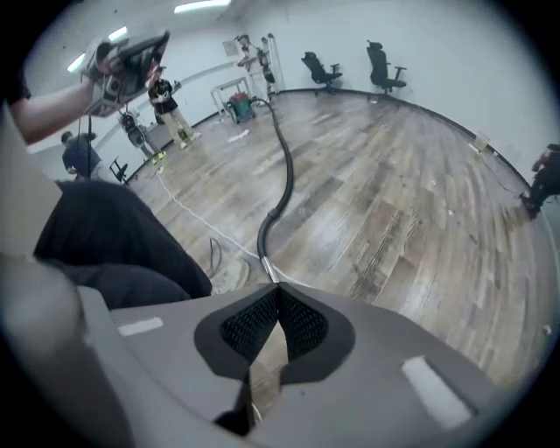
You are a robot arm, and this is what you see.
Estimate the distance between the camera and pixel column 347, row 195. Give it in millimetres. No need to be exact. approximately 621 mm
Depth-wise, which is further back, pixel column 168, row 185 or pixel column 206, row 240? pixel column 168, row 185
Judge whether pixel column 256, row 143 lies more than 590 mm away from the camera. yes
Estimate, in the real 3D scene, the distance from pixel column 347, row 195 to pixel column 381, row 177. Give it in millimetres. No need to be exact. approximately 273 mm
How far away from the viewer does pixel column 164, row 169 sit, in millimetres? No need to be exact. approximately 1631 mm
